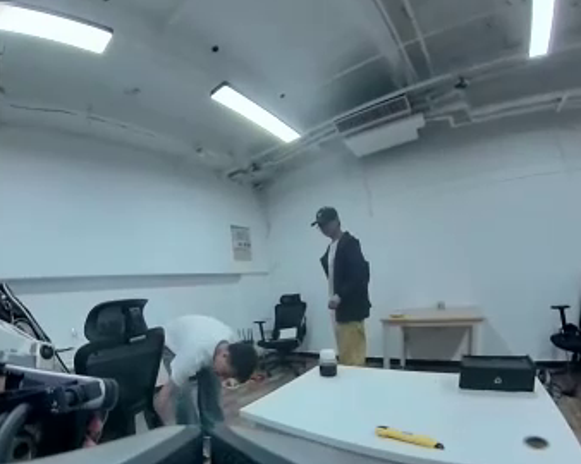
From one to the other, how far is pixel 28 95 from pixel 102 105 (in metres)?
0.740

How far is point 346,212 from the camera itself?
3.934 meters

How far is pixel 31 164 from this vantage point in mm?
1758

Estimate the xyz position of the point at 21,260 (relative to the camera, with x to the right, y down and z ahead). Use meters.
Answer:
(-2.283, 0.109, 1.495)

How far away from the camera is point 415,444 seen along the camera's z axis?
482mm

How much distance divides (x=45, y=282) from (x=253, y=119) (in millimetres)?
2528

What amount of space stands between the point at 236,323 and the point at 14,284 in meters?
2.885

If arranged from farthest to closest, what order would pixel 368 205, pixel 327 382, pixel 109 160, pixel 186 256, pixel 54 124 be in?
pixel 368 205 → pixel 186 256 → pixel 109 160 → pixel 54 124 → pixel 327 382

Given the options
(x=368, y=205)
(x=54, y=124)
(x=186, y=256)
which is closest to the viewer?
(x=54, y=124)

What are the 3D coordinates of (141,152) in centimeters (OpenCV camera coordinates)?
(-172.3, -106.6, 288.1)

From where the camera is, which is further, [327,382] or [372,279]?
[372,279]

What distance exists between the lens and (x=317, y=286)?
399.2 cm

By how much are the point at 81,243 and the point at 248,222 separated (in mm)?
2618

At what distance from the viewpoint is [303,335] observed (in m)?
3.540

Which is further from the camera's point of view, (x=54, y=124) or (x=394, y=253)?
(x=394, y=253)

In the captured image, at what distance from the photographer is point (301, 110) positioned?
346.0cm

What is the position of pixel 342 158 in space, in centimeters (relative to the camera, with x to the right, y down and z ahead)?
(77.9, -106.7, 405.9)

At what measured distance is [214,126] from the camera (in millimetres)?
3272

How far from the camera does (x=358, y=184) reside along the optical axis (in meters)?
3.895

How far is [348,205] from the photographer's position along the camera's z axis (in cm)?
394.2

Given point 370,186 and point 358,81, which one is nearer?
point 358,81

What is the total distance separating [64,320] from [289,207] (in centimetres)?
359.8

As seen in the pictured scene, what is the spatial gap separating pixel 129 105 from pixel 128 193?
971 mm
